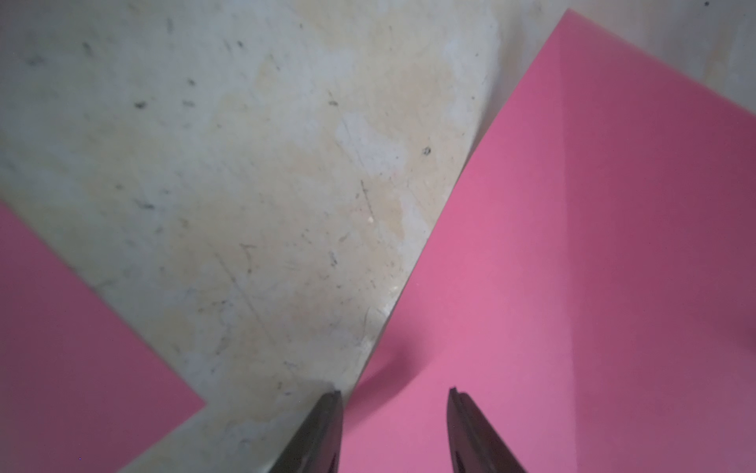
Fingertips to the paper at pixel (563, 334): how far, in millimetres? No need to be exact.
Roughly 99 millimeters
